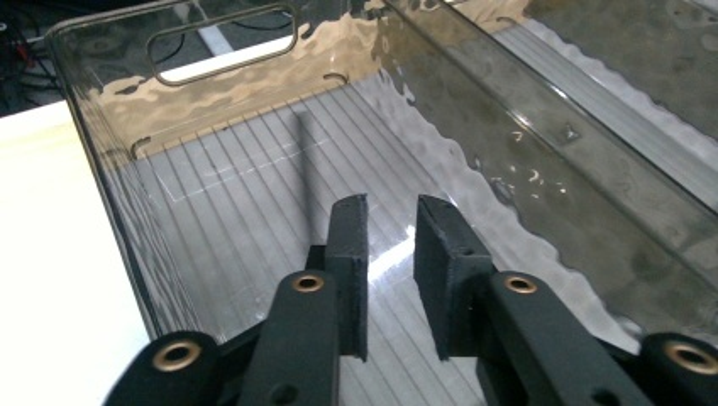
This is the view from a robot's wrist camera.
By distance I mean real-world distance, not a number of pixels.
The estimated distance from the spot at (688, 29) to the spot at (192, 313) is 13 in.
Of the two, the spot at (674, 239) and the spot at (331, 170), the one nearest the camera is the spot at (674, 239).
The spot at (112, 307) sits 7 in from the camera.
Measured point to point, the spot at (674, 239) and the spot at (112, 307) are 10 in apart.
